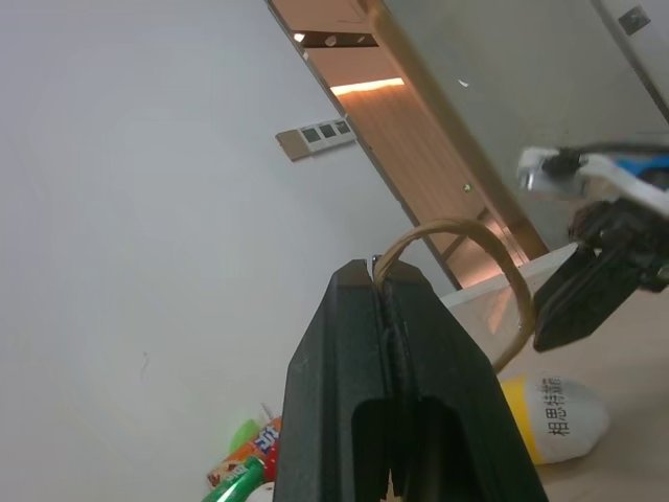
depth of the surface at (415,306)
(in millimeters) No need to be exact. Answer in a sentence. The depth of the surface at (415,306) is 72 millimeters.
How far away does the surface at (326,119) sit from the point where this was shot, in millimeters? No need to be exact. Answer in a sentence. The surface at (326,119) has a depth from the camera of 1334 millimeters.
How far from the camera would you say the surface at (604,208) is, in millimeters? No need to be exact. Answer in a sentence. The distance from the camera to the surface at (604,208) is 222 millimeters.
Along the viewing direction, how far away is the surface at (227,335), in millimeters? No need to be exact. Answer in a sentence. In this image, the depth of the surface at (227,335) is roughly 809 millimeters.
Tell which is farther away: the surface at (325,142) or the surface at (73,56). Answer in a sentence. Between the surface at (73,56) and the surface at (325,142), the one that lies farther from the camera is the surface at (325,142).
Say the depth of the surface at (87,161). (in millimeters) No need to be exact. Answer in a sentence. From the lens, the surface at (87,161) is about 799 millimeters away.
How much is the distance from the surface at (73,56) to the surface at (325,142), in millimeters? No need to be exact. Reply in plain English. Straight-line distance, the surface at (73,56) to the surface at (325,142): 673 millimeters.
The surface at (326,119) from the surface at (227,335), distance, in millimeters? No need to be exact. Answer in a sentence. Between the surface at (326,119) and the surface at (227,335), the distance is 813 millimeters.
